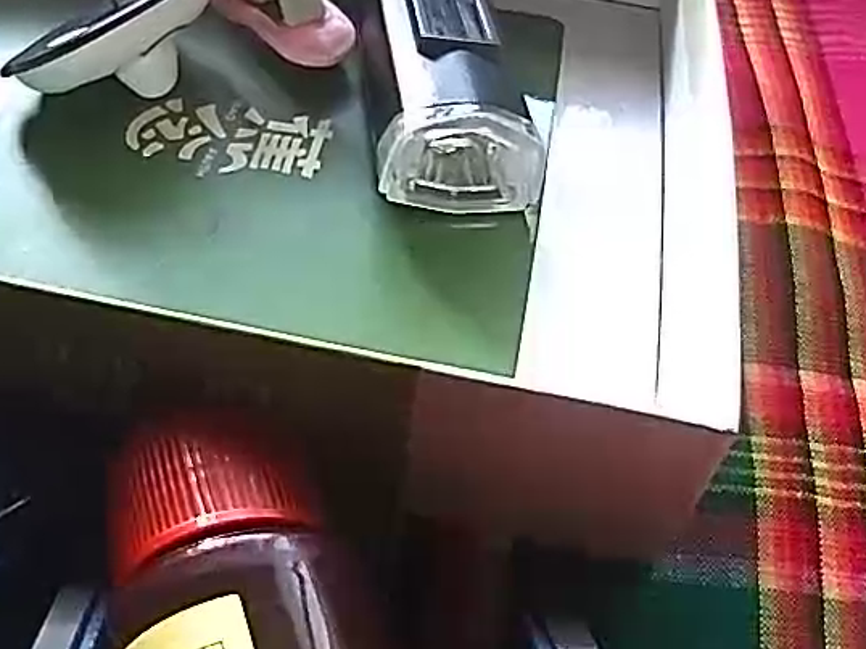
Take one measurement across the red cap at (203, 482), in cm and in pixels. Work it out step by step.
Actual size ≈ 2.2 cm
Opposite edges: (109, 510), (290, 458)
Size in the image = √((290 - 109)² + (510 - 458)²) = 188 px
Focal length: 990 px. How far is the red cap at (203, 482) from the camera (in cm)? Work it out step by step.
Depth = focal length · actual size / size in the image = 990 · 2.2 / 188 = 11.6 cm
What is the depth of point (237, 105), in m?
0.194
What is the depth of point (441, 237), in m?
0.169
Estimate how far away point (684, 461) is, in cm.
10.9
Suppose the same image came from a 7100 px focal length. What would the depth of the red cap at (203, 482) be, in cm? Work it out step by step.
Depth = focal length · actual size / size in the image = 7100 · 2.2 / 188 = 83.1 cm
